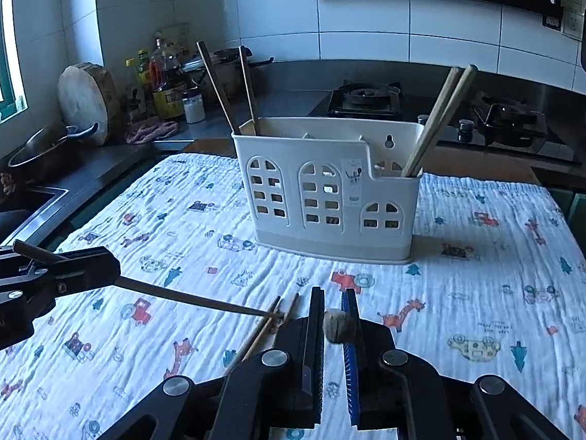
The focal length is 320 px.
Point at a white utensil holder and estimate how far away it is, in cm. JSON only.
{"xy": [328, 192], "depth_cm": 31.2}
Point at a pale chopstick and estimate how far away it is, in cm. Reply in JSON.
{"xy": [231, 123], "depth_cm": 30.6}
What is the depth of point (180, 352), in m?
0.26
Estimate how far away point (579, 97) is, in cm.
84.0
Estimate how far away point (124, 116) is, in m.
0.83
